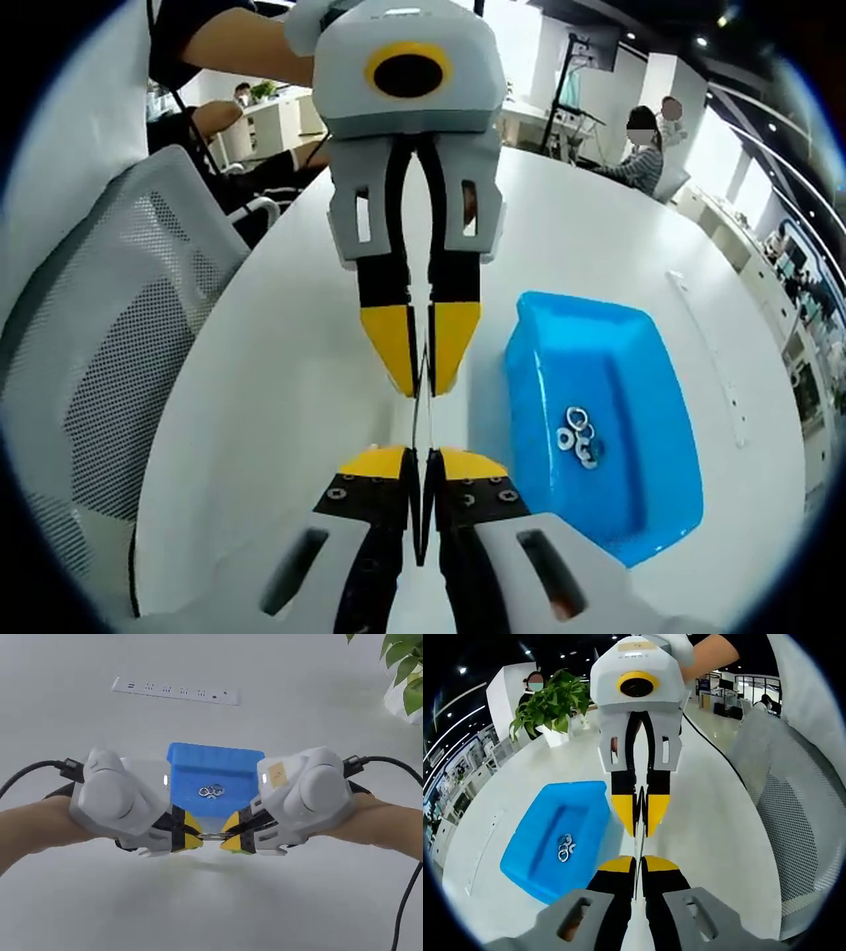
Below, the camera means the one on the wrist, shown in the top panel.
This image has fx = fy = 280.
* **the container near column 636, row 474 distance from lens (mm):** 133
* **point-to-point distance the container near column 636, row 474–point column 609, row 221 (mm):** 419
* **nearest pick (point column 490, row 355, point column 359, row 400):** point column 359, row 400
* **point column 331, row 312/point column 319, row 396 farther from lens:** point column 331, row 312
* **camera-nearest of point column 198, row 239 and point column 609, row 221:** point column 198, row 239
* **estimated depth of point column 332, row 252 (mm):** 255
